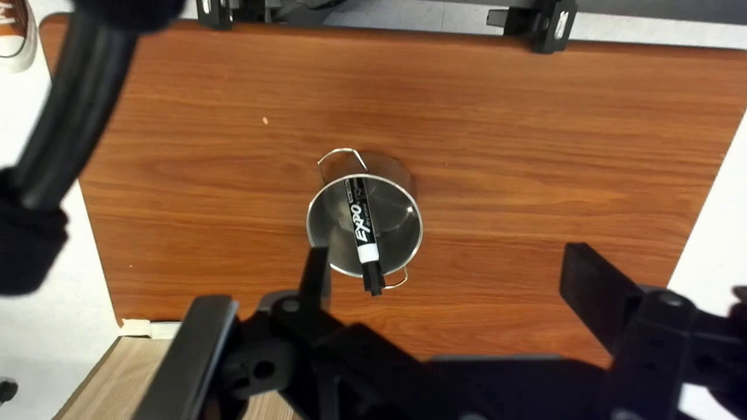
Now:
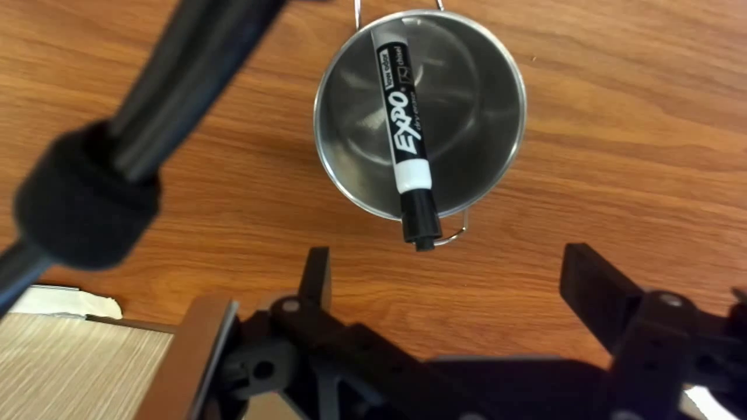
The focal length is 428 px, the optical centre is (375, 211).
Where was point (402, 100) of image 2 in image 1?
[358, 210]
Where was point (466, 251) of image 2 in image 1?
[431, 281]
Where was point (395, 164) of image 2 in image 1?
[357, 247]
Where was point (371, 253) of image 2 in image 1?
hidden
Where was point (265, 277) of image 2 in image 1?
hidden
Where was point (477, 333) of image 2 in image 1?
[451, 335]
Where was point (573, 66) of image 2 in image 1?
[474, 165]
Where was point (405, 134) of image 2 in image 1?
[360, 230]
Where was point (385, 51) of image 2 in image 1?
[347, 181]
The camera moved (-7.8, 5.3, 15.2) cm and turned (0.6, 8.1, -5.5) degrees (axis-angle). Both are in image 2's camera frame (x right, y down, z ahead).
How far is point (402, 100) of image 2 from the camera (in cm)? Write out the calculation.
Same point in image 1: (358, 210)
Lens distortion: small
With the camera's turn undone = (358, 210) rotated by (-0.6, -8.1, 5.5) degrees = (297, 210)
Shift in y = 210 - 100 = 110 px
Pixels from centre = 210 - 211 = -1 px
Depth = (focal length · move down - pixels from centre · move ahead) / shift = (428 · 5.3 - (-1) · 15.2) / 110 = (2268.4 - (-15.2)) / 110 = 2283.6 / 110 = 20.8 cm
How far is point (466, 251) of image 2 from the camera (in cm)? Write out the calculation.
Same point in image 1: (431, 281)
Lens distortion: small
With the camera's turn undone = (431, 281) rotated by (-0.6, -8.1, 5.5) degrees = (363, 287)
Shift in x = 363 - 466 = -103 px
Pixels from centre = 363 - 375 = -12 px
Depth = (focal length · move right - pixels from centre · move ahead) / shift = (428 · (-7.8) - (-12) · 15.2) / (-103) = (-3338.4 - (-182.4)) / (-103) = -3156 / (-103) = 30.6 cm
